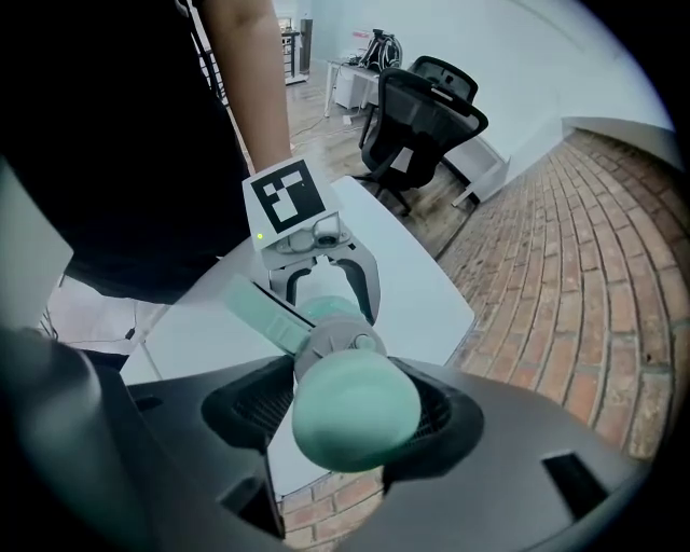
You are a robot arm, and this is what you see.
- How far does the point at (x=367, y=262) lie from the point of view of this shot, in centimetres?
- 19.0 centimetres.
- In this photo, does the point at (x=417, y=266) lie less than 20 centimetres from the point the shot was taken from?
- No.
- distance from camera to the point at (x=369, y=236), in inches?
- 16.4 inches.
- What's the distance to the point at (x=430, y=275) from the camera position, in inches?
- 16.5 inches.
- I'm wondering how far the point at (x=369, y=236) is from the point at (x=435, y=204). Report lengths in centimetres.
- 150.3 centimetres.
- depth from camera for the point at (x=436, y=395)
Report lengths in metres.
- 0.054 metres.
